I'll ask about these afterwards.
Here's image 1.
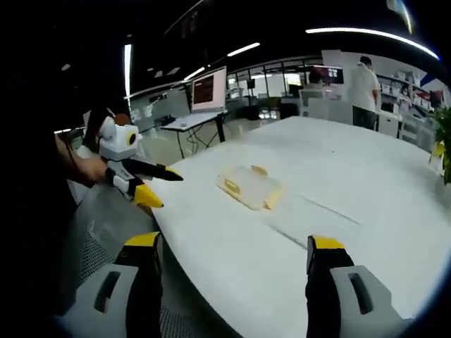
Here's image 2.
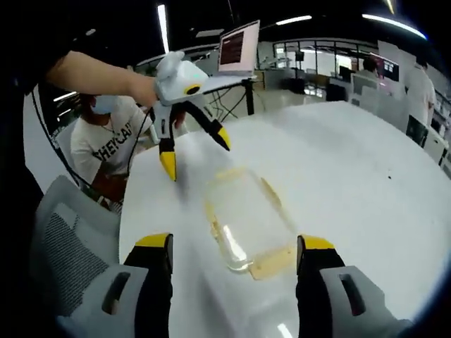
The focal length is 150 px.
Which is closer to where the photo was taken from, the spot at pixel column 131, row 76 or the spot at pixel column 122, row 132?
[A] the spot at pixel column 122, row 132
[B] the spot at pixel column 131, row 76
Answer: B
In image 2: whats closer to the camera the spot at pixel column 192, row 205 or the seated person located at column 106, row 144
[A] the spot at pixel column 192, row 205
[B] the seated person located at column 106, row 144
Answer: A
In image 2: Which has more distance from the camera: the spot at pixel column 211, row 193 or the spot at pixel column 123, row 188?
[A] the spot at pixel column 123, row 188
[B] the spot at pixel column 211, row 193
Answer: A
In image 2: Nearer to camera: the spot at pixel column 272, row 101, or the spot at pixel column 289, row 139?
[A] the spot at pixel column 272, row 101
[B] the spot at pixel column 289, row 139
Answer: B
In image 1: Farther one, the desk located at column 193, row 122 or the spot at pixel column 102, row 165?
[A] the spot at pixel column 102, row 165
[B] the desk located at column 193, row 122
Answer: B
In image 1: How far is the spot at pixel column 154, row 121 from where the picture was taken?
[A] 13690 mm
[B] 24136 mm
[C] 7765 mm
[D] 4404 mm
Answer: D
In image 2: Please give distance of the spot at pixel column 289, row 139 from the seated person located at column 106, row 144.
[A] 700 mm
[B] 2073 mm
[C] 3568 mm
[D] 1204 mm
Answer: A
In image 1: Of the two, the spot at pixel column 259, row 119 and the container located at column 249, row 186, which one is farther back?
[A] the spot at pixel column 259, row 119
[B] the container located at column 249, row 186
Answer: A
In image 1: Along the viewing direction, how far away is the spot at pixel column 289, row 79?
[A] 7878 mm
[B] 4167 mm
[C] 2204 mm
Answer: B
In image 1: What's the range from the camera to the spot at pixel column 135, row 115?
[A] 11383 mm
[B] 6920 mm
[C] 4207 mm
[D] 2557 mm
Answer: C
